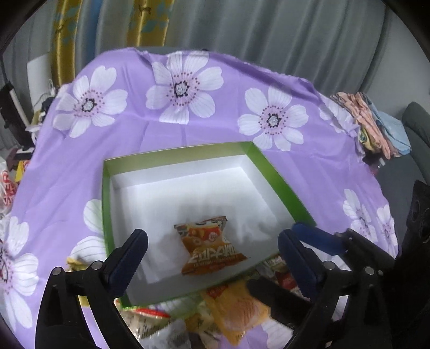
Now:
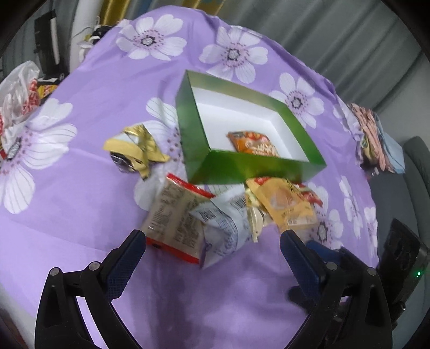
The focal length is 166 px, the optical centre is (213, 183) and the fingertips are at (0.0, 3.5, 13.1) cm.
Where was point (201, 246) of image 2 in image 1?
out of view
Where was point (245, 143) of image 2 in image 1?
[192, 243]
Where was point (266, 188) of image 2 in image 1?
[221, 303]
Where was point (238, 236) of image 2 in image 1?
out of view
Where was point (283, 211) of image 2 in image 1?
[238, 333]
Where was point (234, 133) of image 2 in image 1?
[179, 229]
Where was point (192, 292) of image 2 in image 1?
out of view
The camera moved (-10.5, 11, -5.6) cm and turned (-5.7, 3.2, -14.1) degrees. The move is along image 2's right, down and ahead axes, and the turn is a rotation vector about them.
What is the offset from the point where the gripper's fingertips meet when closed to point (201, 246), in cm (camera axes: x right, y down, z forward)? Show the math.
In image 1: out of view, so can't triangulate
Estimated depth: about 16.8 cm
Right of the camera: about -1.3 cm
Down from the camera: about 6.8 cm
From the fingertips = (right, down, depth) - fingertips = (-1.3, 6.8, 16.8) - (0.0, 3.5, 13.1) = (-1.3, 3.3, 3.7) cm
Would closing now pinch that exact spot? no
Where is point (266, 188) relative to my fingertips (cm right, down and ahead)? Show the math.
In image 1: (221, 303)
Lens distortion: too large to triangulate
Estimated depth: about 21.6 cm
Right of the camera: about 7.2 cm
Down from the camera: about 0.7 cm
From the fingertips = (right, down, depth) - fingertips = (7.2, 0.7, 21.6) - (0.0, 3.5, 13.1) = (7.2, -2.8, 8.5) cm
Would closing now pinch that exact spot? no
